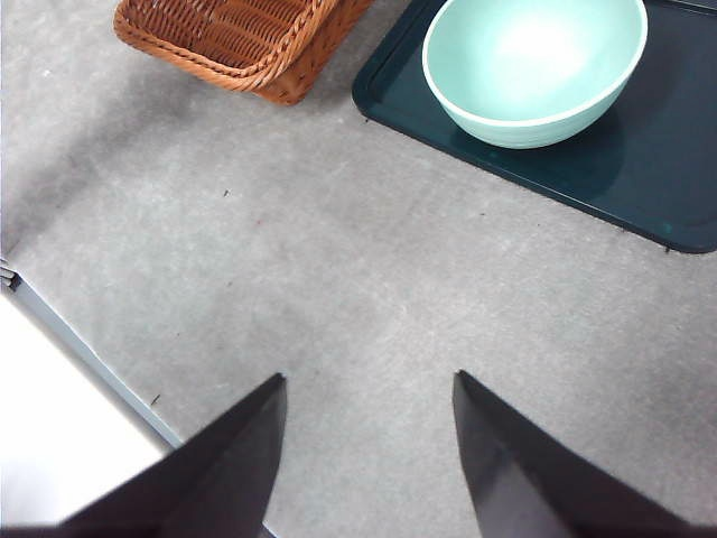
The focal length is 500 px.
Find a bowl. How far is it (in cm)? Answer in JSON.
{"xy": [533, 66], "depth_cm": 33.9}
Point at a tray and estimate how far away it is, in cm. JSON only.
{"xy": [662, 169], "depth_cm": 29.0}
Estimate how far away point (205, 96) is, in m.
0.437
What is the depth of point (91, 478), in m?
0.332
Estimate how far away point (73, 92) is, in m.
0.498
